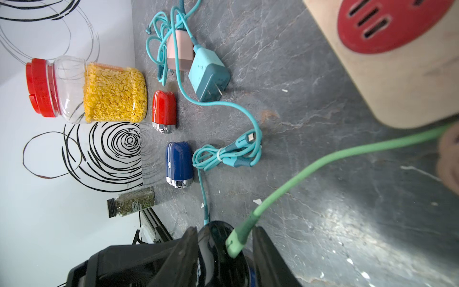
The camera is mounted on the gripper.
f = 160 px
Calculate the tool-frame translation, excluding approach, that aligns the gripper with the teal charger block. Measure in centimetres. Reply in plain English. 2 centimetres left and 7 centimetres up.
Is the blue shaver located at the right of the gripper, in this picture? No
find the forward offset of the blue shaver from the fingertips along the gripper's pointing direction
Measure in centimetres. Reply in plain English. About 15 centimetres along the axis.
